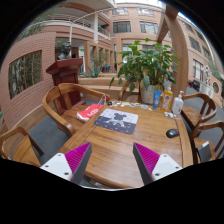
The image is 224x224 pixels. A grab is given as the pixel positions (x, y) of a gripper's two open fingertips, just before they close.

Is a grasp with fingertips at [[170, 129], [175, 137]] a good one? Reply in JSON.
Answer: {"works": true}

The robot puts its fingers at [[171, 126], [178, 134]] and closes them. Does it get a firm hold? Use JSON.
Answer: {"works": false, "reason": "finger_hits_object"}

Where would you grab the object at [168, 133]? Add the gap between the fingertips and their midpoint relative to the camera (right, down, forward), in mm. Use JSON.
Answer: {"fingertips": [[167, 130], [174, 138]], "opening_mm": 77, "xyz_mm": [342, 131, 415]}

